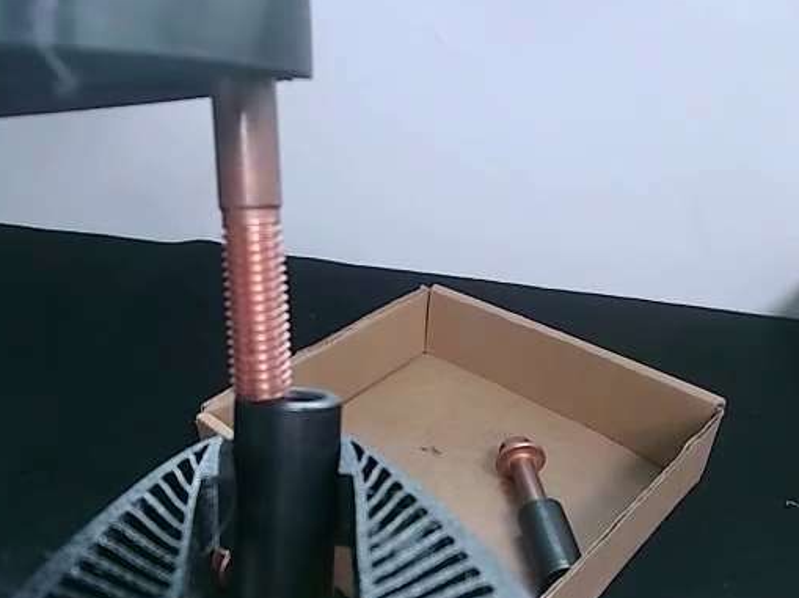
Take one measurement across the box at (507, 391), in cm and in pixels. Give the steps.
Actual size ≈ 17.0 cm
Edges: (406, 297), (655, 527)
Size in the image = sqrt((655 - 406)^2 + (527 - 297)^2) = 339 px
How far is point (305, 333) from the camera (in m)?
0.47
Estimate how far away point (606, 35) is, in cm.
38.3
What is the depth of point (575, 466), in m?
0.33
